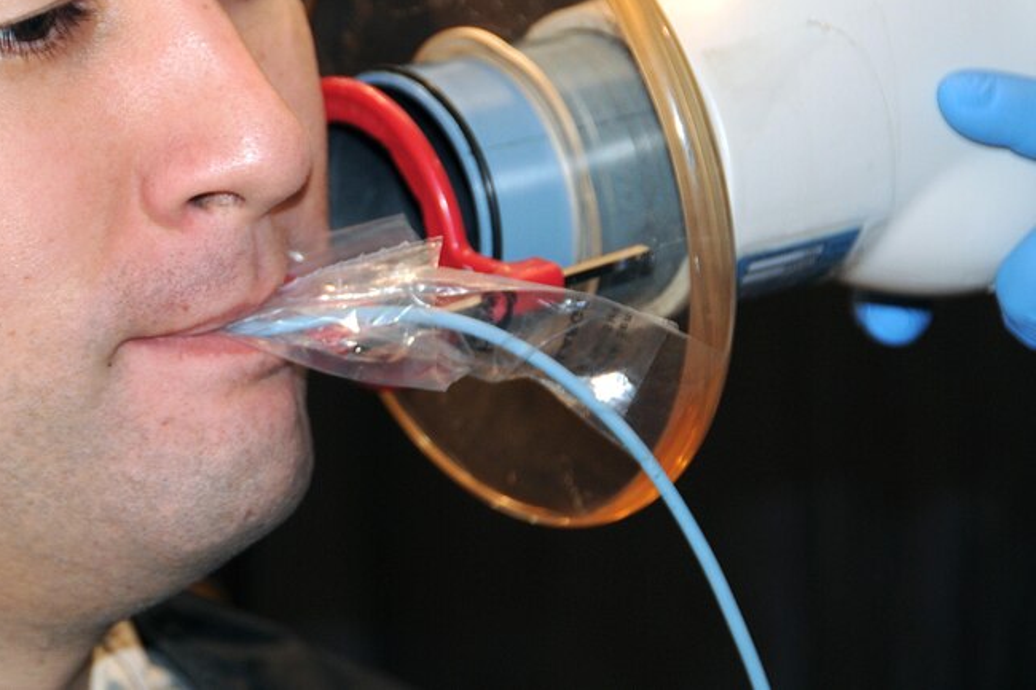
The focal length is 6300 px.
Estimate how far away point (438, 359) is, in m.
1.30
